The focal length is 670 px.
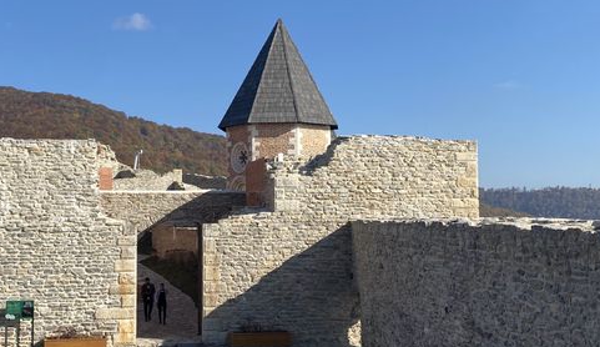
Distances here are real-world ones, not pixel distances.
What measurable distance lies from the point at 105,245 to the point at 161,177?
12393mm

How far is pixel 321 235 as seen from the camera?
15572 mm

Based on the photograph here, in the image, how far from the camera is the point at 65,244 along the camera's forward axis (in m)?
14.1

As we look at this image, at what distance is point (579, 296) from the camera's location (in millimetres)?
6847

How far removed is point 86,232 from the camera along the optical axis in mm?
14219

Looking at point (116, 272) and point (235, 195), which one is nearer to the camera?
point (116, 272)

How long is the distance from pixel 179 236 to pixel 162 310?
19.9ft

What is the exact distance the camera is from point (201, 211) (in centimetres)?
1863

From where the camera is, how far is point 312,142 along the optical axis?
74.1 feet

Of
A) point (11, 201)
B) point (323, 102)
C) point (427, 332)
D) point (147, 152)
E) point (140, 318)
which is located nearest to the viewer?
point (427, 332)

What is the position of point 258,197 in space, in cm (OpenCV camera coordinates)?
(-107, 63, 1727)

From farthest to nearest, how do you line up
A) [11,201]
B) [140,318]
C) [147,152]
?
[147,152] → [140,318] → [11,201]

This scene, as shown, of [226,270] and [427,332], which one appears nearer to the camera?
[427,332]

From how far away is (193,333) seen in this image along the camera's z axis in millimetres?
16142

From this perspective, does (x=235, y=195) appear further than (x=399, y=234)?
Yes

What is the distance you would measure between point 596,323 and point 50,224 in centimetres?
1106

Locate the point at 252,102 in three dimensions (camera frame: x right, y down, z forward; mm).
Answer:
(-1599, -2346, 22368)

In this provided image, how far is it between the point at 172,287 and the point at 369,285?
885cm

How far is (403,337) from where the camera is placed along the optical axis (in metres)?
12.1

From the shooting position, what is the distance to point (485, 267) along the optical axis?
8934mm

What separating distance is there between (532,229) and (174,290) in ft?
48.7

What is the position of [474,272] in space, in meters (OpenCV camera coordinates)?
(2.32, 1.34, 9.27)

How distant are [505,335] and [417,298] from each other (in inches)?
123
